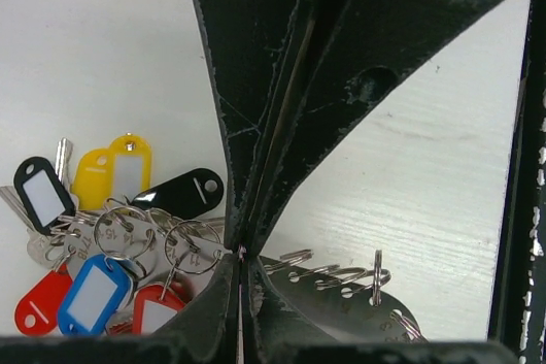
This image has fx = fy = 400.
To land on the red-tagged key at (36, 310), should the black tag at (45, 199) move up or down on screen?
down

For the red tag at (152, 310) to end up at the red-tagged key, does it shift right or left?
left

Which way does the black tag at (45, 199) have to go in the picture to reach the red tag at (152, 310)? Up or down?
down

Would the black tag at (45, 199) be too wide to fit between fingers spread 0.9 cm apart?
yep

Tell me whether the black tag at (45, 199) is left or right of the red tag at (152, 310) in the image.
left

